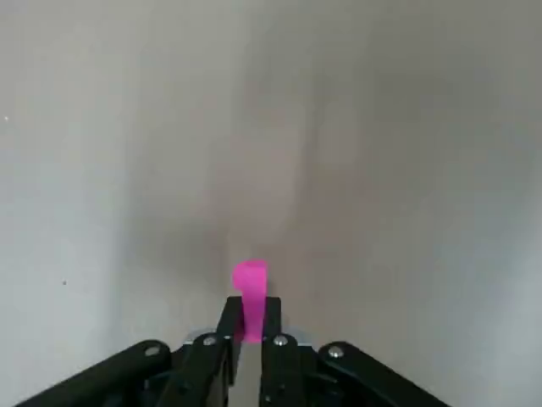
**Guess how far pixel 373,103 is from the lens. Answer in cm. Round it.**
Approximately 18 centimeters.

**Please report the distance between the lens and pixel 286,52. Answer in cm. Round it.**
Approximately 17 centimeters.

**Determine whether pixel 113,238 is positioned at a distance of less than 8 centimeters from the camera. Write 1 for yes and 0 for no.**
0

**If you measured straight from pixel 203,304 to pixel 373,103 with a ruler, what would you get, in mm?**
Approximately 148 millimeters.

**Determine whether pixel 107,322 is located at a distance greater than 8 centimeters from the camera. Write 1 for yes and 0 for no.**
1

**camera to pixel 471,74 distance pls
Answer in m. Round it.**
Approximately 0.17 meters.

